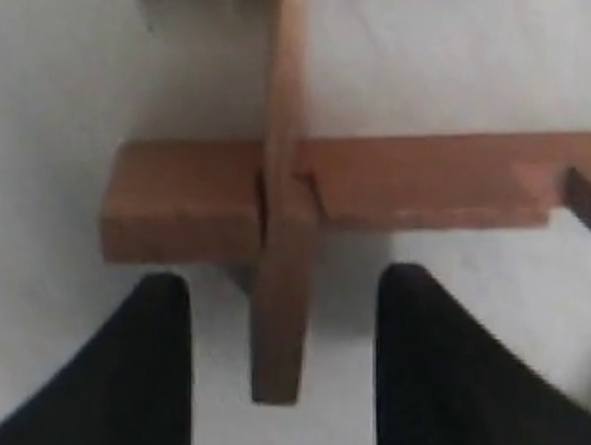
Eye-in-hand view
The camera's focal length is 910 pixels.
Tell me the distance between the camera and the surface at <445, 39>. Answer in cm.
12.0 cm, roughly.
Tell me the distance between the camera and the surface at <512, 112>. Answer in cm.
12.4 cm, roughly.
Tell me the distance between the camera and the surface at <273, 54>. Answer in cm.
10.3 cm, roughly.
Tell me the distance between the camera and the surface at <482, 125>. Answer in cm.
12.5 cm, roughly.
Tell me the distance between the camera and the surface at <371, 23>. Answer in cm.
11.8 cm, roughly.
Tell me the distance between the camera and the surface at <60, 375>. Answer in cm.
9.0 cm, roughly.
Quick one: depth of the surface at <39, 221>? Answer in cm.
It's 12.4 cm away.
